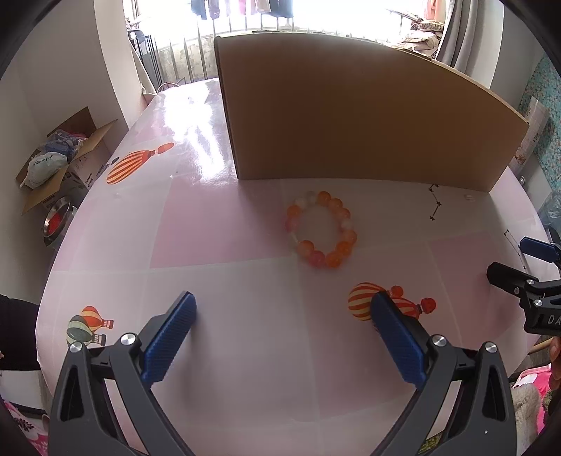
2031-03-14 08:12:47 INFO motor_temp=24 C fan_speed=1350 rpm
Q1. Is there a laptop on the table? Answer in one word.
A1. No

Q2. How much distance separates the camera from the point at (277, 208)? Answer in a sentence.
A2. The point at (277, 208) appears at a camera distance of 159 millimeters.

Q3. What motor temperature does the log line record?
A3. The log line records a motor temperature of 24 C.

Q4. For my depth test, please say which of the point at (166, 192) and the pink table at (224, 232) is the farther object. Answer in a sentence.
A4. Given the point at (166, 192) and the pink table at (224, 232), the farther one from the lens is the point at (166, 192).

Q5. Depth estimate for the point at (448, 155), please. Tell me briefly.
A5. The point at (448, 155) is at a depth of 140 millimeters.

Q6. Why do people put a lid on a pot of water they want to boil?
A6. A lid keeps the heat in, so the water boils sooner.

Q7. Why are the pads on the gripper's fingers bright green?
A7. The pads on the gripper's fingers are blue, not green.

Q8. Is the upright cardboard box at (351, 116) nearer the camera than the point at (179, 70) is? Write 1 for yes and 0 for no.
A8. 1

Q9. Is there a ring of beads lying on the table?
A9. Yes, there is.

